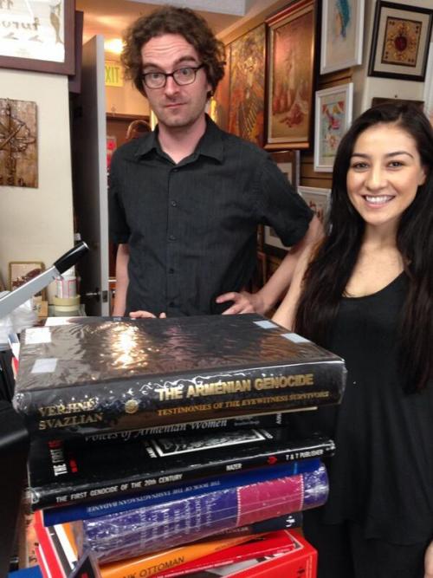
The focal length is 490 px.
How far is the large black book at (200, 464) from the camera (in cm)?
49.5
